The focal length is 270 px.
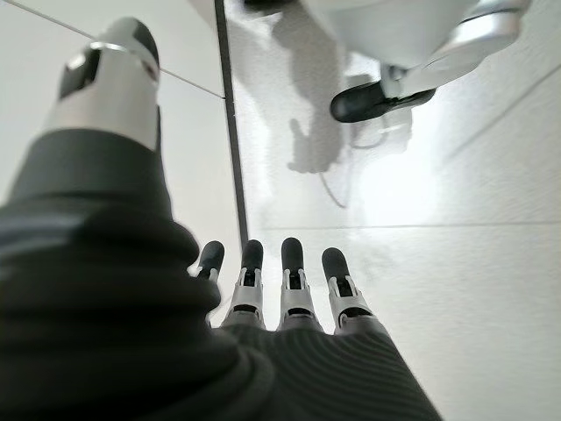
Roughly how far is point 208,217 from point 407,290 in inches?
17.65

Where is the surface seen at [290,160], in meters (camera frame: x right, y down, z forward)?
(0.065, -0.076, 0.625)

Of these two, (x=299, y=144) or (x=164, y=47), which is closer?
(x=164, y=47)

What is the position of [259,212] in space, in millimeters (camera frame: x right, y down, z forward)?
(-8, 44, 659)

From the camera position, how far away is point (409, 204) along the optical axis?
582 mm

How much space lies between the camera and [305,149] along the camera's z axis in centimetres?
61.3

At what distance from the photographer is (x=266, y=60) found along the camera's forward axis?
60.3 centimetres

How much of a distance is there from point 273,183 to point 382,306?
0.361m

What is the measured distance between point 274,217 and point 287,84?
0.978 feet

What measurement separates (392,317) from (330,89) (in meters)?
0.504

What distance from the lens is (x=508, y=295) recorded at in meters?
0.543

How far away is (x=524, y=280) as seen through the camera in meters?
0.532

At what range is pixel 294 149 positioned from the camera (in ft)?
2.029

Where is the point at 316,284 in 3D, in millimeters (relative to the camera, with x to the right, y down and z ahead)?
(126, 212, 651)

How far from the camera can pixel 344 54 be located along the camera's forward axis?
0.568 metres

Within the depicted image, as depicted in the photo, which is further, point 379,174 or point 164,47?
point 379,174

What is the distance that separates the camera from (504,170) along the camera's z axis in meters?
0.526

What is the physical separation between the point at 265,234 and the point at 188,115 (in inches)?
12.89

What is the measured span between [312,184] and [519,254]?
401mm

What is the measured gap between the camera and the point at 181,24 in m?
0.471
